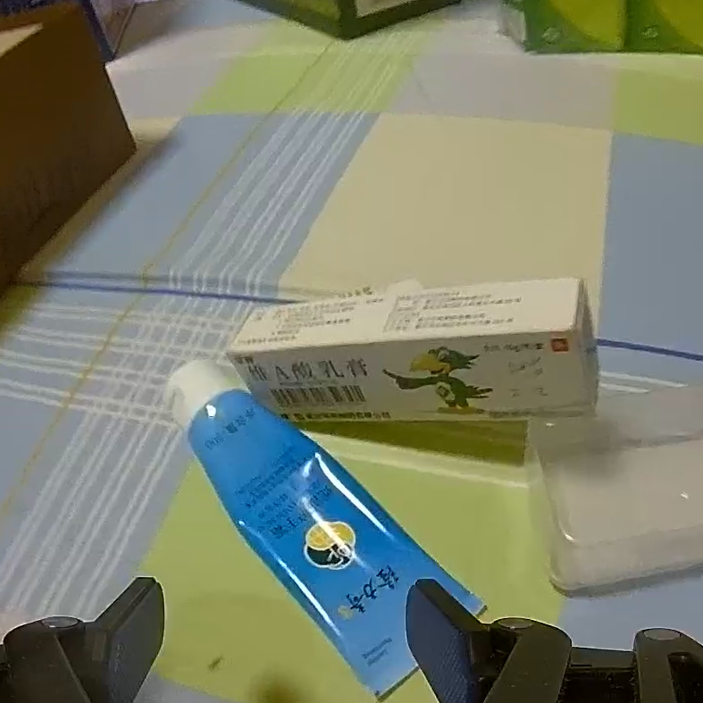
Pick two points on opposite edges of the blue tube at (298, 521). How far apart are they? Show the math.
True span ≈ 4.2 cm
Endpoints: (262, 559), (347, 471)
Apparent span = √((347 - 262)² + (559 - 471)²) = 122 px
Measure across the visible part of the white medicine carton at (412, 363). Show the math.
True span ≈ 4.6 cm
Endpoints: (409, 285), (415, 420)
Apparent span = √((415 - 409)² + (420 - 285)²) = 135 px
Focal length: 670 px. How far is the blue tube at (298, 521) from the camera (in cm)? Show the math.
Depth = focal length · true span / apparent span = 670 · 4.2 / 122 = 23.1 cm
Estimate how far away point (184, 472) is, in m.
0.264
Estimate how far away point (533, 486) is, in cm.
22.7
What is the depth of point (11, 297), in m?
0.363
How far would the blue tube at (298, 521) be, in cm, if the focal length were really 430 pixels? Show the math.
Depth = focal length · true span / apparent span = 430 · 4.2 / 122 = 14.8 cm
